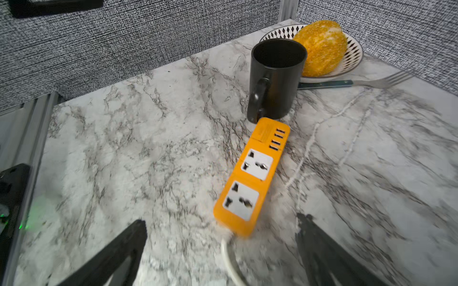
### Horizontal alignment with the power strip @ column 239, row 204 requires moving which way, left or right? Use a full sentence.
To grasp the power strip @ column 239, row 204, the jaws have to slide right.

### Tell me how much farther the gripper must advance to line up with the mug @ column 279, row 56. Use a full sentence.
The remaining forward travel before the fingers are even with the mug @ column 279, row 56 is 23 centimetres.

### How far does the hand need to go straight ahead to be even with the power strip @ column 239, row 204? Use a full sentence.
Along the gripper's pointing direction, the power strip @ column 239, row 204 lies ahead of the fingertips by 7 centimetres.

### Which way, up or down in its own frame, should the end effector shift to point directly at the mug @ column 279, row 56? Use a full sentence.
In the gripper's frame, pointing straight at the mug @ column 279, row 56 requires the gripper to move up.

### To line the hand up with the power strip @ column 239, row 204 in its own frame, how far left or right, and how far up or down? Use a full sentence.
The in-plane displacement from the gripper axis to the power strip @ column 239, row 204 amounts to 2 centimetres to the right and 5 centimetres down.

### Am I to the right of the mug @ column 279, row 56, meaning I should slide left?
No

